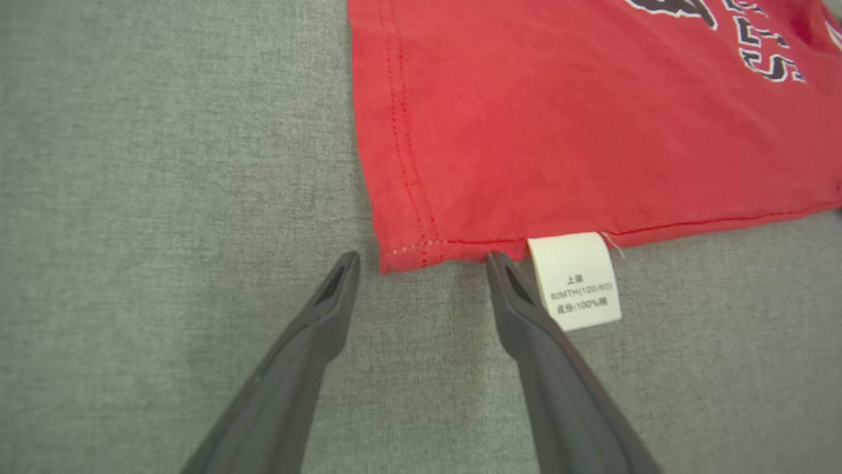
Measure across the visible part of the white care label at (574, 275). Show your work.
Actual span ≈ 2.9 cm
Edge pixels: (566, 235), (586, 326)
Span in pixels = √((586 - 566)² + (326 - 235)²) = 93 px
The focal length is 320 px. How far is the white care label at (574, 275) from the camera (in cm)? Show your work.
Distance from the camera = focal length · actual span / span in pixels = 320 · 2.9 / 93 = 10.0 cm
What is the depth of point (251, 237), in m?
0.093
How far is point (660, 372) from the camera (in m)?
0.115
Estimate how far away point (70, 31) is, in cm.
9.8
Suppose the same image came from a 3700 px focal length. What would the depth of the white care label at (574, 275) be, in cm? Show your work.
Distance from the camera = focal length · actual span / span in pixels = 3700 · 2.9 / 93 = 115.4 cm
